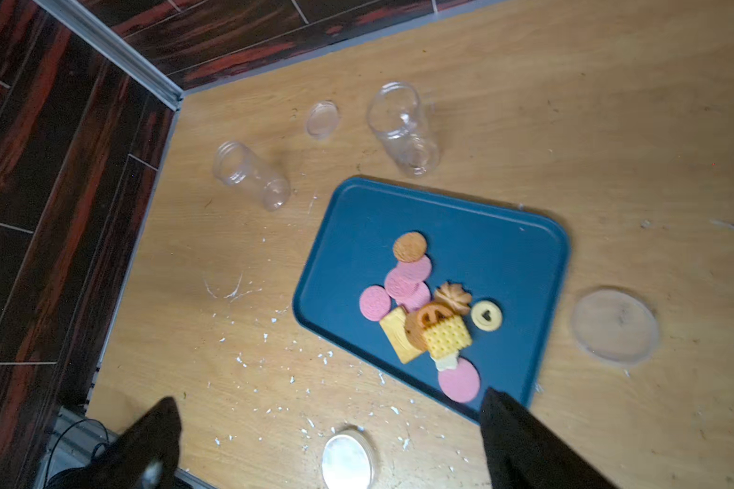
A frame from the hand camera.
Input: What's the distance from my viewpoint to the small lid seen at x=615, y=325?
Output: 0.303 m.
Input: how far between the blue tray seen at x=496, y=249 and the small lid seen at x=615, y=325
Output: 0.122 m.
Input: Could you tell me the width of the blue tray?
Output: 0.308 m.
